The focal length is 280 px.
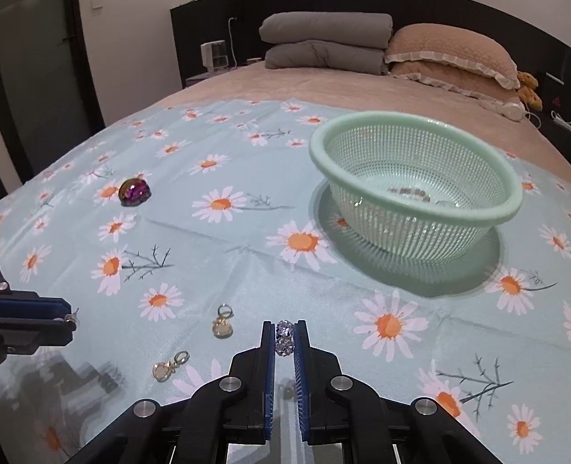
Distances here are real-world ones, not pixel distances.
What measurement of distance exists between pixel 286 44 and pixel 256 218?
1.292m

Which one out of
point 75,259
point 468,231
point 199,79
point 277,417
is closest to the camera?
point 277,417

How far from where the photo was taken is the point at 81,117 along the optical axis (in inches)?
51.61

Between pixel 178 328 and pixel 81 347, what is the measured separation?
0.091m

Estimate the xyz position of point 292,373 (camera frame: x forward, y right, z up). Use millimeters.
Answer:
(157, 5, -88)

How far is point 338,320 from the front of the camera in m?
0.186

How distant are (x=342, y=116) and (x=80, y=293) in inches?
12.84

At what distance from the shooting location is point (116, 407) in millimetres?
133

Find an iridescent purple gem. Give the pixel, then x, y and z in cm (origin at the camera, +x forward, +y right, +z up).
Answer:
[134,192], at (31.2, -19.0, 5.4)

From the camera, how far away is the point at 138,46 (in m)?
1.492

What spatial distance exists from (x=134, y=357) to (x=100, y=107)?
1.934 m

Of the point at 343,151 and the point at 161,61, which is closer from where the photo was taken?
the point at 343,151

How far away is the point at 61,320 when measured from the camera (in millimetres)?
116

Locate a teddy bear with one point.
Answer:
(530, 89)

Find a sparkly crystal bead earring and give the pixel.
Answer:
[284, 338]

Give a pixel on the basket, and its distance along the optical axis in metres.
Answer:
(320,150), 0.222 metres

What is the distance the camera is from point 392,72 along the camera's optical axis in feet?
3.619

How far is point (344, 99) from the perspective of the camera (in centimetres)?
63.5

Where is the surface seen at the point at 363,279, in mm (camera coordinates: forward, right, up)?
(210, 61, -37)

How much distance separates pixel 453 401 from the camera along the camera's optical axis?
13.0 cm

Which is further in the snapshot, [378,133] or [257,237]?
[378,133]
